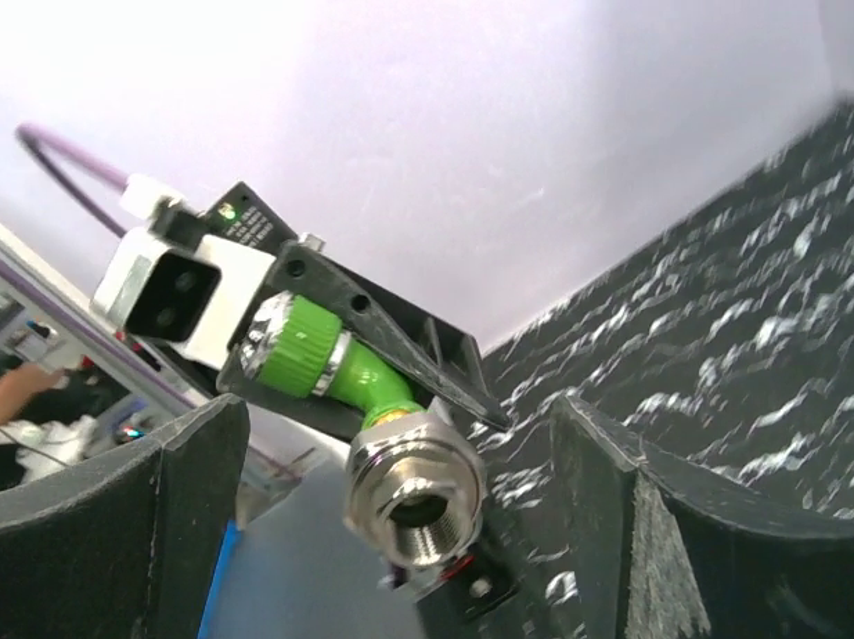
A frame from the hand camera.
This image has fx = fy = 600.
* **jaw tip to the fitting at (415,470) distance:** 2 centimetres
